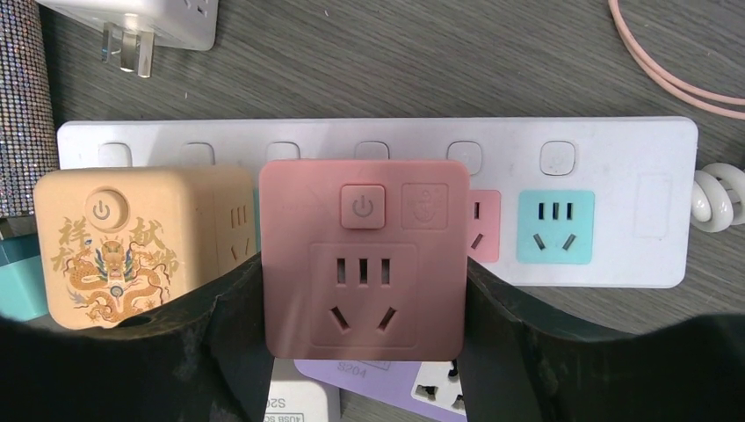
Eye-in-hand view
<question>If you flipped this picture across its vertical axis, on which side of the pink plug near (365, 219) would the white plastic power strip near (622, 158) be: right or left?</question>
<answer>left</answer>
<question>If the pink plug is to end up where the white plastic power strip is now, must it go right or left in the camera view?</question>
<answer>right</answer>
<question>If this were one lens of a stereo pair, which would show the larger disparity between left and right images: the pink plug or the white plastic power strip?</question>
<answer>the pink plug</answer>
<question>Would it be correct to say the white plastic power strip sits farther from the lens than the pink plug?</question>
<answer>yes</answer>
